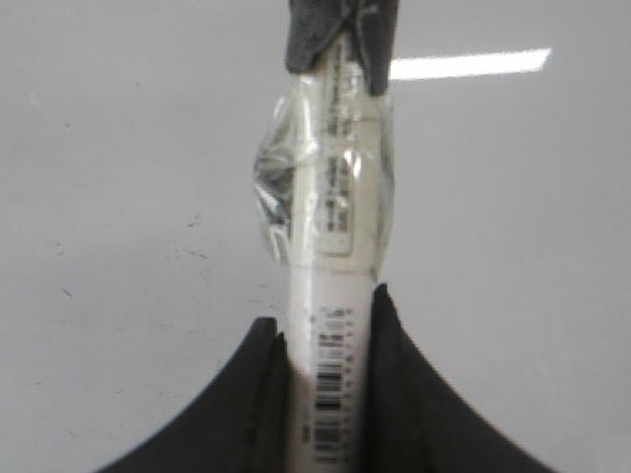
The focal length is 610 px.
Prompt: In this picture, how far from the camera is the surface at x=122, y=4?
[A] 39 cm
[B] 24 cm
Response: [B]

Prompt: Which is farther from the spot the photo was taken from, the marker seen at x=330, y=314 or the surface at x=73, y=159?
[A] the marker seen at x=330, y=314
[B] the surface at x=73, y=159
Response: [B]

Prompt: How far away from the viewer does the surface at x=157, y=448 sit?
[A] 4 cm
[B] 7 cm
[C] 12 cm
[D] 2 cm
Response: [B]

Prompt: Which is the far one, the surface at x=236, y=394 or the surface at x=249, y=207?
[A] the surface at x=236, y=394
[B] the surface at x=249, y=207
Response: [B]

